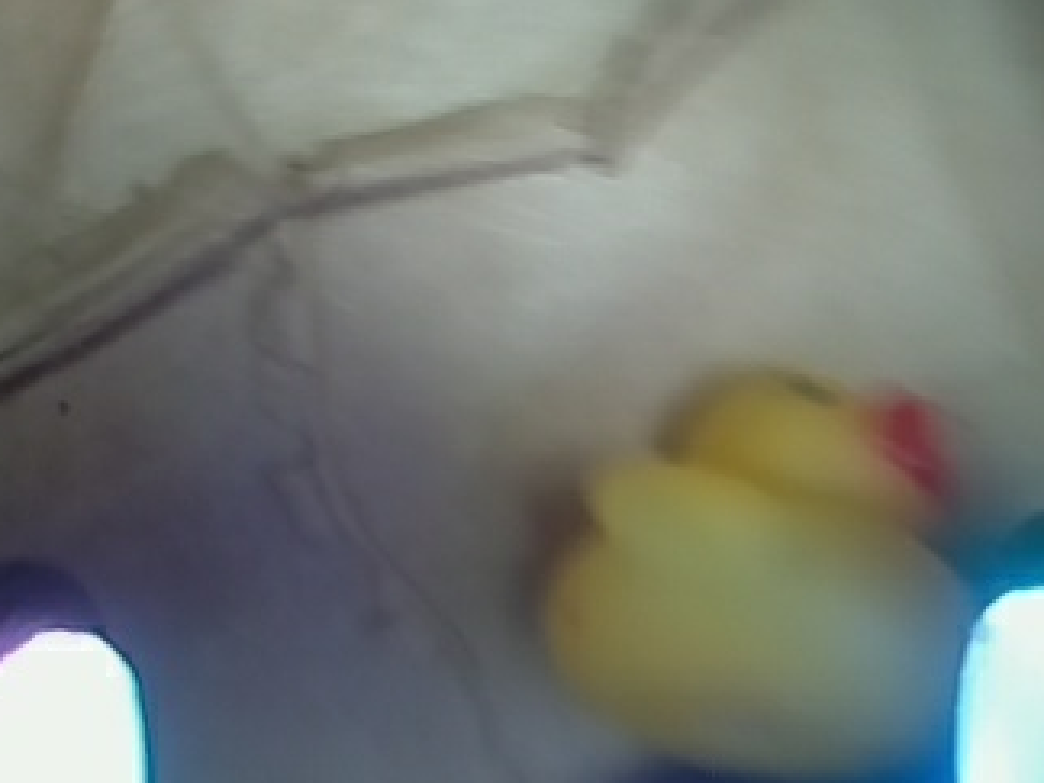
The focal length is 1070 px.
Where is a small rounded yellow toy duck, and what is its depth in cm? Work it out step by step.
Pixel: (755, 610)
Endpoints: (724, 767), (802, 376)
Apparent size = √((802 - 724)² + (767 - 376)²) = 399 px
True size ≈ 3.1 cm
Distance = focal length × true size / apparent size = 1070 × 3.1 / 399 = 8.3 cm
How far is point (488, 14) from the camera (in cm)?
9.0
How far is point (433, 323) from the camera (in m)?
0.089
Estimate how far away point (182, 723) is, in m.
0.086
